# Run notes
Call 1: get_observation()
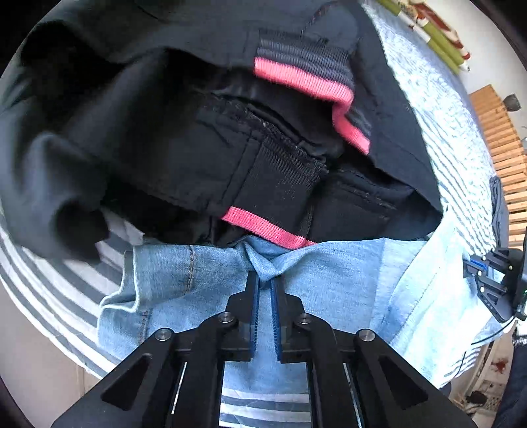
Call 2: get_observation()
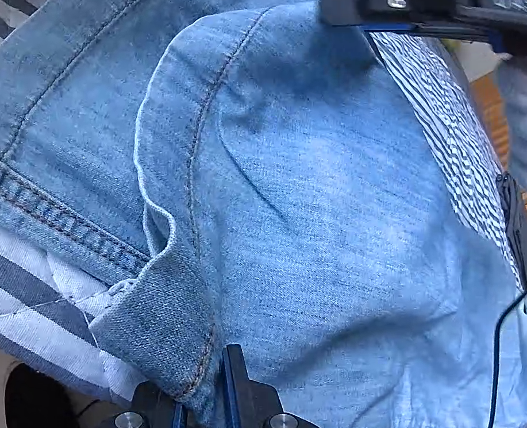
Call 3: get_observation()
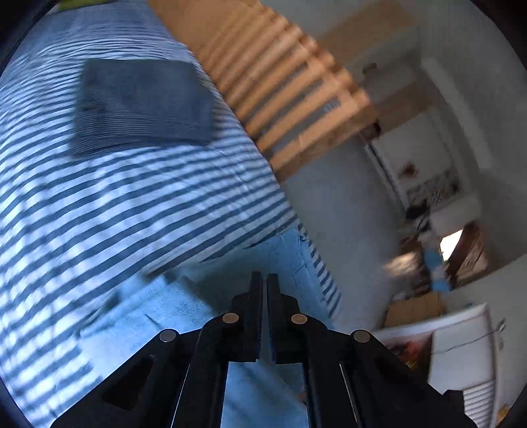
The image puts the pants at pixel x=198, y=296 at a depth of 0.188 meters.
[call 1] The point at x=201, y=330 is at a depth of 0.066 meters.
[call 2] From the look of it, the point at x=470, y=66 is 1.602 meters from the camera.
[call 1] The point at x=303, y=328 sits 0.070 meters from the camera.
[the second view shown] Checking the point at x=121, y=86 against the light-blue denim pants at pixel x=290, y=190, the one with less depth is the point at x=121, y=86.
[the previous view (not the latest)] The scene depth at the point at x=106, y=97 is 0.159 meters.
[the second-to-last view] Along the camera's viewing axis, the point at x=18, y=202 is 0.125 meters out.
